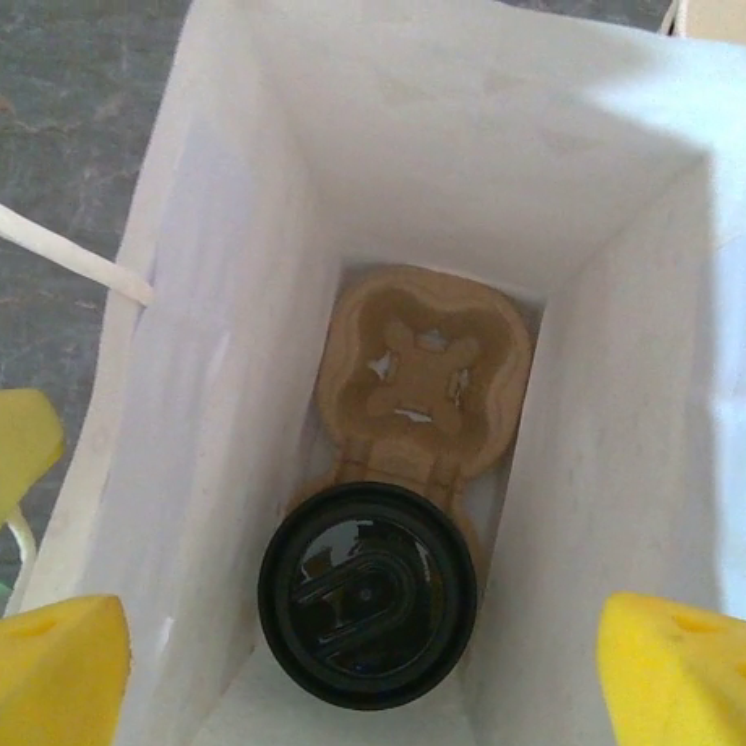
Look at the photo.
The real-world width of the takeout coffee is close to 9 cm.
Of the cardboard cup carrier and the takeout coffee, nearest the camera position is the takeout coffee.
